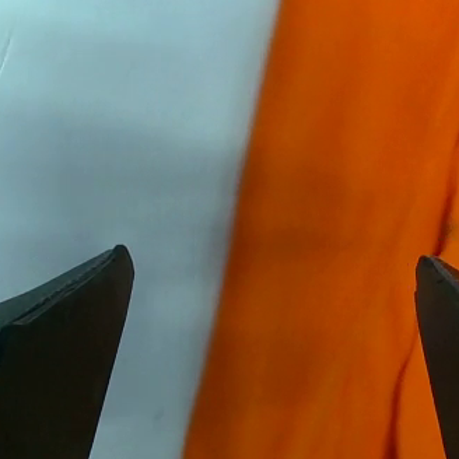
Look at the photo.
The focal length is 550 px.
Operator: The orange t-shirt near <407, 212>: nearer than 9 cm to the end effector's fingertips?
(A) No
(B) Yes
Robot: A
